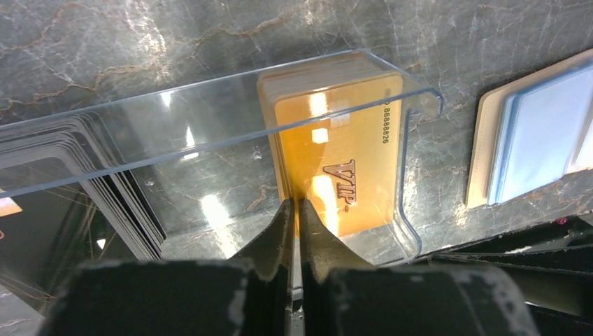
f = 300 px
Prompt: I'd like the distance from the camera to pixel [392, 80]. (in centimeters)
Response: 12.5 centimeters.

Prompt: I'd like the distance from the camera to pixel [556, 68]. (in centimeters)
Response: 18.4 centimeters.

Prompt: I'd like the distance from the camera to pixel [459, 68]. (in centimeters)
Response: 17.2 centimeters.

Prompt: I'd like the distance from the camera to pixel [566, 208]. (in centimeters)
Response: 28.3 centimeters.

